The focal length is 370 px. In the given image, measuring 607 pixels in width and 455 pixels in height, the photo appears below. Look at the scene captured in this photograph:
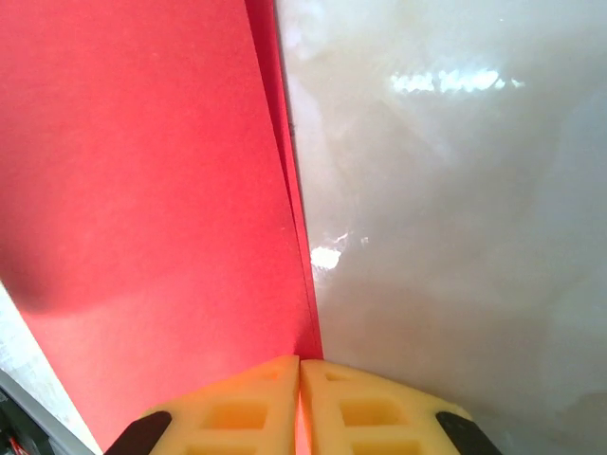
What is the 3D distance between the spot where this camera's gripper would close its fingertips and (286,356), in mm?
10

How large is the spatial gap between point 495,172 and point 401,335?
0.114 ft

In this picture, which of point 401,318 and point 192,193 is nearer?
point 401,318

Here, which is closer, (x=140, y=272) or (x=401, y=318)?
(x=401, y=318)

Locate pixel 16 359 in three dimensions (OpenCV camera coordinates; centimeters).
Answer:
(-23.3, 10.4, 29.9)

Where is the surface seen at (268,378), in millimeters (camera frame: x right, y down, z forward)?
(-7, 31, 78)

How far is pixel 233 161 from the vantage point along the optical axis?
81mm

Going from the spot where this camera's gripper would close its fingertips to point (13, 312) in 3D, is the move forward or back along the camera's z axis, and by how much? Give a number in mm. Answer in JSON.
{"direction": "forward", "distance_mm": 148}

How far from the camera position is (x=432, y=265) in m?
0.062

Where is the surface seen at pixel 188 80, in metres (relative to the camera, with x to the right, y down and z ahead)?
(-0.025, -0.033, 0.082)

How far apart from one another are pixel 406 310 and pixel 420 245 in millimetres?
14

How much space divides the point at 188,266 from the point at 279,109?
0.057 m

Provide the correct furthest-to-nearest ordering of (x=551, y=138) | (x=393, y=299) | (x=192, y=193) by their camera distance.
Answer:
(x=192, y=193) > (x=393, y=299) > (x=551, y=138)

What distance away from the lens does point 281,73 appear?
6.6 centimetres

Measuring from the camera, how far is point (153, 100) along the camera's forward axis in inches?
3.58

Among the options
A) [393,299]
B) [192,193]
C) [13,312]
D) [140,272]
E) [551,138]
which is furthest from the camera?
[13,312]

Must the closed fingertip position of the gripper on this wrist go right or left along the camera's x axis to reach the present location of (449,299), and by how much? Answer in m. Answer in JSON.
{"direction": "right", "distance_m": 0.024}

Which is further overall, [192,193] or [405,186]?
[192,193]

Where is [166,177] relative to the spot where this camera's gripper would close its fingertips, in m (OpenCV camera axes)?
(-0.037, -0.049, 0.004)

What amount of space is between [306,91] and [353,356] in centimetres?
5.4

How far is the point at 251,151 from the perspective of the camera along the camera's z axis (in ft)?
0.253

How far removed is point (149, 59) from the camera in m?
0.087

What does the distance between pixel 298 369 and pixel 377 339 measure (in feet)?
0.064

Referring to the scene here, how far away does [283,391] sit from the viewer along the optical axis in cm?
7.0

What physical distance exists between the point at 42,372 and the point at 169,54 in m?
0.269

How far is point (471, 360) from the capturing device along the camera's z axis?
6.4 cm

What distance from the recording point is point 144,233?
112 mm
